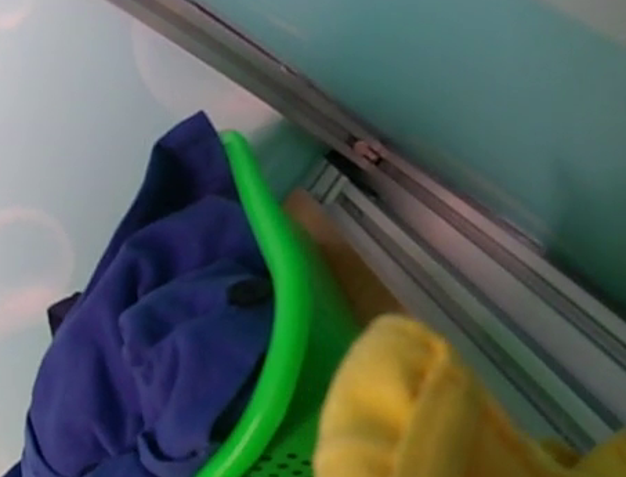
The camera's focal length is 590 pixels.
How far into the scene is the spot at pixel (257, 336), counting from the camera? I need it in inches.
Around 8.7 in.

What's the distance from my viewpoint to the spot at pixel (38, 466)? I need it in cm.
30.6 cm.

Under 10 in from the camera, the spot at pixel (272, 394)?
yes

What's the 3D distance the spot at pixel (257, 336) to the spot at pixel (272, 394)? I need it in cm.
I'd say 2.6 cm.

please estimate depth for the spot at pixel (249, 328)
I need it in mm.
226 mm.

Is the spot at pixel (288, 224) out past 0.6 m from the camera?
no

